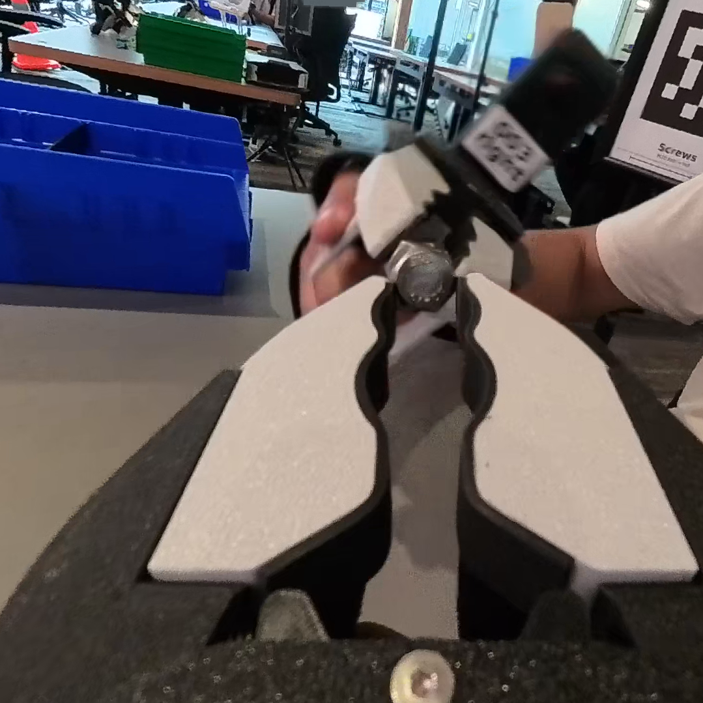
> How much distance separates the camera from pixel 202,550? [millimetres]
Depth: 70 mm.
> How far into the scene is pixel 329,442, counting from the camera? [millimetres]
Roughly 82 mm from the viewpoint.
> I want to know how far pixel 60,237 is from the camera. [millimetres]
I'd say 394 mm.
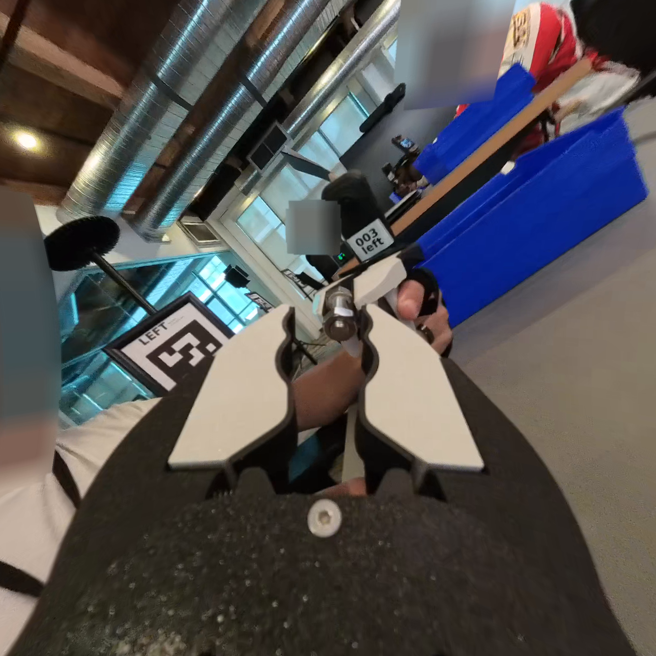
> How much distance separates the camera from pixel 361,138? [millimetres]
Depth: 3517 mm.
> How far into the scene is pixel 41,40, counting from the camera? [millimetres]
Roughly 1899 mm from the viewpoint.
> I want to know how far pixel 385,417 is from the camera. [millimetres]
I'd say 72 mm.
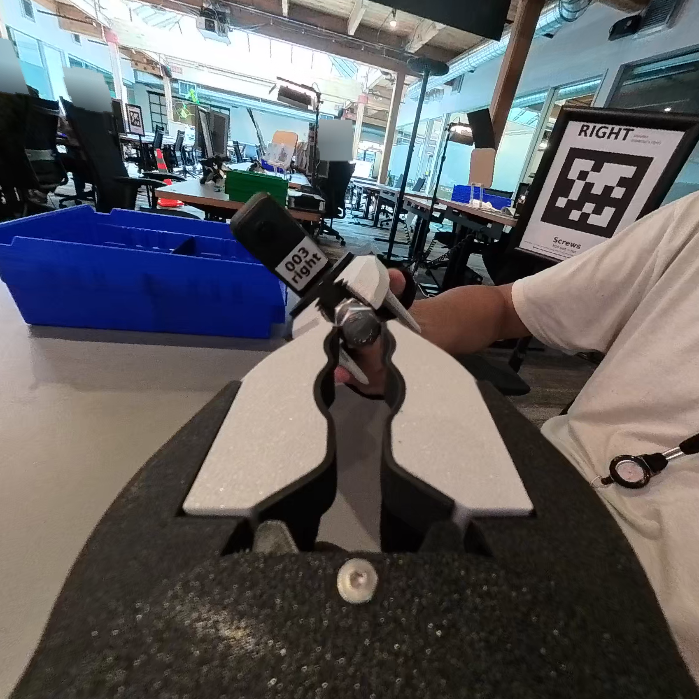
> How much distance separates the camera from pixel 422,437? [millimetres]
Depth: 77 mm.
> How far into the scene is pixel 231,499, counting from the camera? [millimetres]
Roughly 65 mm from the viewpoint.
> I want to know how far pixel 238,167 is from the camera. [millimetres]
I'd say 2626 mm.
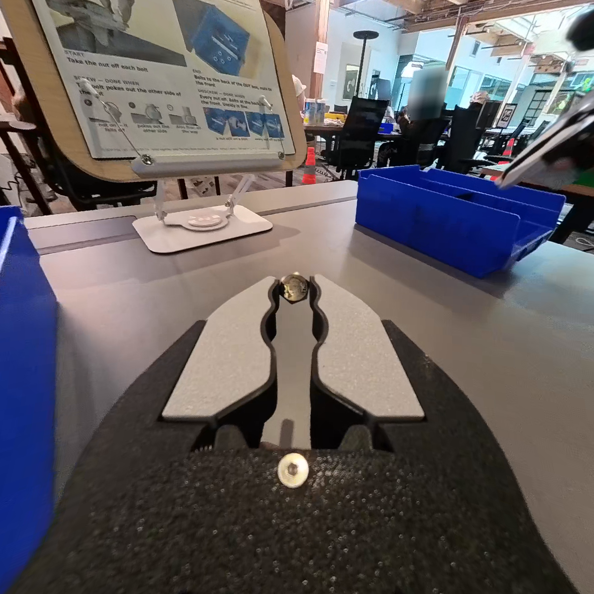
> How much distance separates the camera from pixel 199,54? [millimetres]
Depth: 332 mm.
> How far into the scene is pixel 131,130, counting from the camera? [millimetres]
Roughly 295 mm from the viewpoint.
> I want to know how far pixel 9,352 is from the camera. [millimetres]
I'd say 138 mm.
